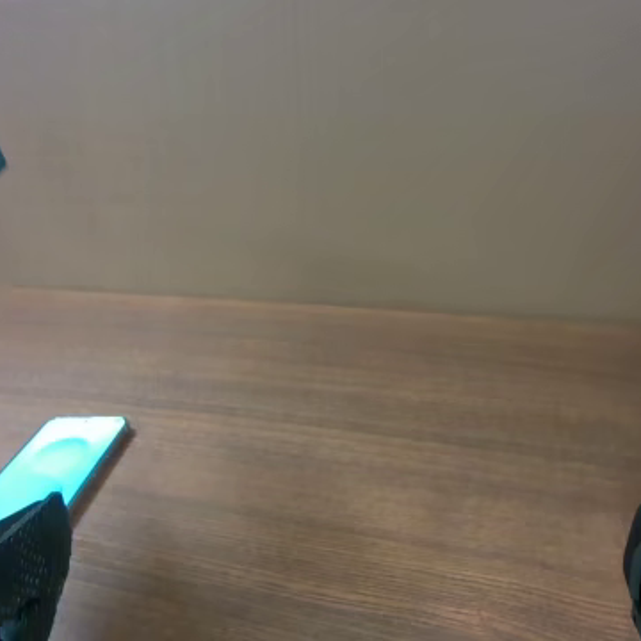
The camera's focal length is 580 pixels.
If this photo were mirrored left to right, would the phone end up on the right half?
Answer:
yes
Would the phone have to move leftward in the picture to reach its centre?
Answer:
no
